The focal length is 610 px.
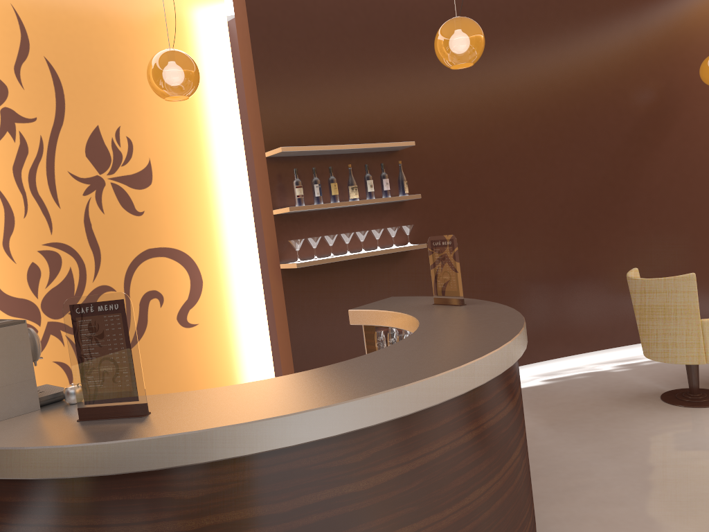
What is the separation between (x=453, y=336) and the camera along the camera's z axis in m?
2.70

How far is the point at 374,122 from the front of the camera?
5273 millimetres

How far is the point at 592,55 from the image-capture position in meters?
5.98

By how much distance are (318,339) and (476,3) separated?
341 centimetres

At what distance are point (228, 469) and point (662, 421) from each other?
11.8ft

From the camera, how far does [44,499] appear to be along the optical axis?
1900mm

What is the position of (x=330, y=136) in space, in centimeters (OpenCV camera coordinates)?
(-20, -107, 506)

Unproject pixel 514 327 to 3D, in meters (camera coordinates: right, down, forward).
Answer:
(0.71, 0.27, 2.73)

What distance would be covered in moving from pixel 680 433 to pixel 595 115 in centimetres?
324

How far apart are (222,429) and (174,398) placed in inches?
19.0

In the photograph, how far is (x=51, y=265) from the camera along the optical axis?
4.34m

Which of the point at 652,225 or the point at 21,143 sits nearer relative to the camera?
the point at 21,143

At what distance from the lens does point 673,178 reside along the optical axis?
20.3 ft

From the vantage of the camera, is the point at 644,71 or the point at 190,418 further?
the point at 644,71

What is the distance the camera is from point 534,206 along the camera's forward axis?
5.91m

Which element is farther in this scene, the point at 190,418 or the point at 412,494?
the point at 412,494

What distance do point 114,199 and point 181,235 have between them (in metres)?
0.61

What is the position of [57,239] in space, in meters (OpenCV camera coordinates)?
(-2.12, -0.19, 4.37)

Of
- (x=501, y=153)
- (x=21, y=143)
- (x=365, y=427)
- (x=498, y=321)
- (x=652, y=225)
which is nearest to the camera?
(x=365, y=427)

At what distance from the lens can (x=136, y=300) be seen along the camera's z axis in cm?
476

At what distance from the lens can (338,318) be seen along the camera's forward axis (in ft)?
16.7

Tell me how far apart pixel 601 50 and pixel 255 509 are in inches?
224

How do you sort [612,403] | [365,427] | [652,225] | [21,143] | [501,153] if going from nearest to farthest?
1. [365,427]
2. [21,143]
3. [612,403]
4. [501,153]
5. [652,225]
